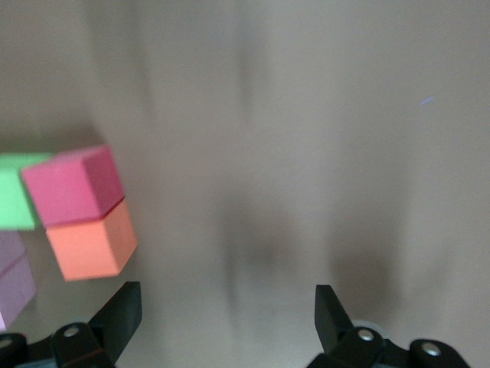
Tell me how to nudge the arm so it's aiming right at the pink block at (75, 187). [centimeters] Move 15.3 cm left and 5.2 cm up.
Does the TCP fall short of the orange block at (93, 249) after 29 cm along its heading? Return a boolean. false
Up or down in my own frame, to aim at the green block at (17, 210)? I'd say up.
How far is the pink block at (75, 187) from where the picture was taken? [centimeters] 28.0 cm from the camera.
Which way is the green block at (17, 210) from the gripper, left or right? From what I can see, left.
